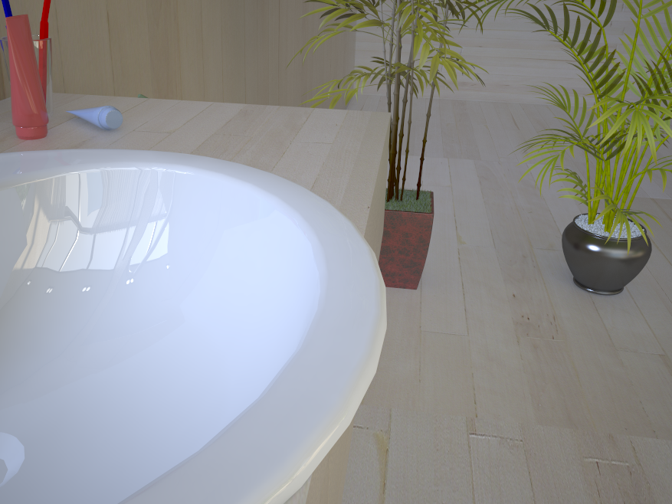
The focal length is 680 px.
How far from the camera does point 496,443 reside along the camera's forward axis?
1492 millimetres

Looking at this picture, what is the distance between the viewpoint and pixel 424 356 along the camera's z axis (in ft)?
5.86

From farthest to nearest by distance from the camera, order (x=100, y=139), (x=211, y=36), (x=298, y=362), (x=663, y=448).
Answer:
(x=211, y=36) → (x=663, y=448) → (x=100, y=139) → (x=298, y=362)

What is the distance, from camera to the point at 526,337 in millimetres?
1892

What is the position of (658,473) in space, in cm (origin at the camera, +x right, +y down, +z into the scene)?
(66, 45, 143)

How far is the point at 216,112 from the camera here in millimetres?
885

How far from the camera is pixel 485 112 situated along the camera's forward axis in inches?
221

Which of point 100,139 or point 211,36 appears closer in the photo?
point 100,139

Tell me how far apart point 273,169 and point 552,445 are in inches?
43.2

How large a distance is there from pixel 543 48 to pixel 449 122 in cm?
130

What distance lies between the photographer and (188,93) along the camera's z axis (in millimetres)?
1666

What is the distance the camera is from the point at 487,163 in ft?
11.1

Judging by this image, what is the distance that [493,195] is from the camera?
9.66 ft

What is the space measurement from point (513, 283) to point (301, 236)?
1.79m

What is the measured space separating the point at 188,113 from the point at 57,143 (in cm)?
19

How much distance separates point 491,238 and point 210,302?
80.5 inches

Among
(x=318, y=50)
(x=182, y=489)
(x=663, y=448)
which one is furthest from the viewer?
(x=318, y=50)

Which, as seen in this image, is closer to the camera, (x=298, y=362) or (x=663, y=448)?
(x=298, y=362)

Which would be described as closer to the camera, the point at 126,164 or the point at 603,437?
the point at 126,164

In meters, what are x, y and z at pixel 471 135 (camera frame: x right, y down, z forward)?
(0.99, -0.85, 4.92)

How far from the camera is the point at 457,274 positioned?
2.23 m

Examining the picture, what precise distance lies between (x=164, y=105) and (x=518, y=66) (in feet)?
18.0

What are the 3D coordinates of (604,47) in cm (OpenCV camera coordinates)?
(71, -54, 178)
